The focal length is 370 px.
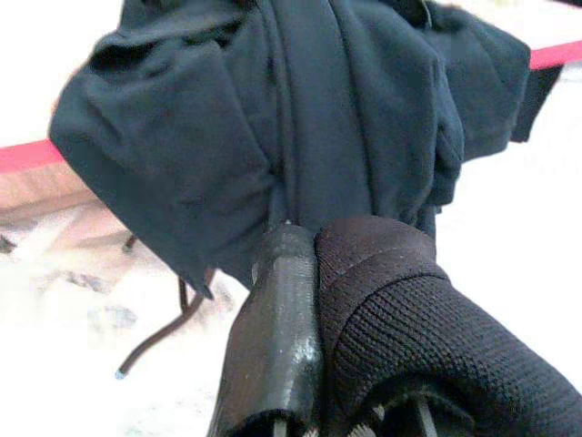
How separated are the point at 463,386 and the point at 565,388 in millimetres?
24

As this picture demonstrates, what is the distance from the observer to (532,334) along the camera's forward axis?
81.7 centimetres

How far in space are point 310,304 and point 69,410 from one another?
0.98 metres

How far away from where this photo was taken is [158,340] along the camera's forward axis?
0.86 m

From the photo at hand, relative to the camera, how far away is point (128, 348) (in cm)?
87.8

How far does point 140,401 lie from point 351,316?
90.5 cm

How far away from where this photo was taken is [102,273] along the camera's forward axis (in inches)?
40.97

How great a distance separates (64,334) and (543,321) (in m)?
1.15

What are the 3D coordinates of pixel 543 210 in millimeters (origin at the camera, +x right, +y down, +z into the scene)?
(695, -23, 1020)

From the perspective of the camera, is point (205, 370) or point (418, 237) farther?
point (205, 370)

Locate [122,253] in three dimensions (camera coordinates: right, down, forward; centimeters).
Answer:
(-51.1, 10.3, 108.6)

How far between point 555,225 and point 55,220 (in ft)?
5.00

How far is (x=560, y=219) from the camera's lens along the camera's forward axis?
1.00 metres

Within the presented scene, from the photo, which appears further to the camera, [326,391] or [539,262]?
[539,262]

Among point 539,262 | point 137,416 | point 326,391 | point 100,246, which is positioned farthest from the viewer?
point 100,246

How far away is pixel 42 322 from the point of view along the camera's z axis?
3.130ft

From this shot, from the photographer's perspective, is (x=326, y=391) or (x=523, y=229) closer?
(x=326, y=391)

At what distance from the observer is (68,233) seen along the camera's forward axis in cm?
117.1

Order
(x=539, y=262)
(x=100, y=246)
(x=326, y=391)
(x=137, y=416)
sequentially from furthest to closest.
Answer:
(x=100, y=246) > (x=539, y=262) > (x=137, y=416) > (x=326, y=391)

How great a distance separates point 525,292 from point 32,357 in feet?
3.96

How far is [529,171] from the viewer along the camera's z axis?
1.13 metres

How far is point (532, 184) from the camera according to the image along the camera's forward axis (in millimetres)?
1091

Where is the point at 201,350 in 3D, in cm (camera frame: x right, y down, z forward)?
(-21.9, 31.0, 86.1)
